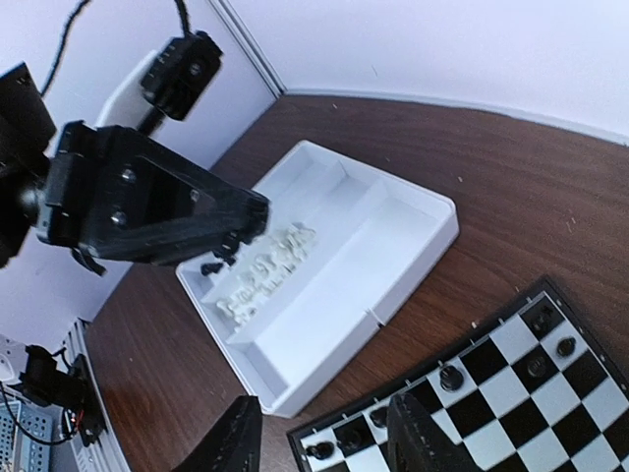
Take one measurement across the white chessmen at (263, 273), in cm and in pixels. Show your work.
Real size ≈ 15.1 cm
Edge pixels: (226, 315), (306, 228)
Size in the image = √((306 − 226)² + (315 − 228)²) = 118 px
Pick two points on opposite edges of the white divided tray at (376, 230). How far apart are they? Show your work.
Real size ≈ 27.0 cm
Edge pixels: (224, 354), (394, 177)
Size in the image = √((394 − 224)² + (354 − 177)²) = 245 px
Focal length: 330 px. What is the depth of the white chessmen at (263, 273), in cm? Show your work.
Distance = focal length × real size ÷ size in the image = 330 × 15.1 ÷ 118 = 42.2 cm
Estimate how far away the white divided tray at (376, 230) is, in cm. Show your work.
Distance = focal length × real size ÷ size in the image = 330 × 27.0 ÷ 245 = 36.4 cm
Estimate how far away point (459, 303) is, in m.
0.292
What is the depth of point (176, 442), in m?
0.332
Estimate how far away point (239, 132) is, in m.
0.749
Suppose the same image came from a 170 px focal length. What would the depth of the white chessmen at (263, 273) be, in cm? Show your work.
Distance = focal length × real size ÷ size in the image = 170 × 15.1 ÷ 118 = 21.8 cm
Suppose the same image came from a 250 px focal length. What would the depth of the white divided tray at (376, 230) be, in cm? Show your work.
Distance = focal length × real size ÷ size in the image = 250 × 27.0 ÷ 245 = 27.6 cm
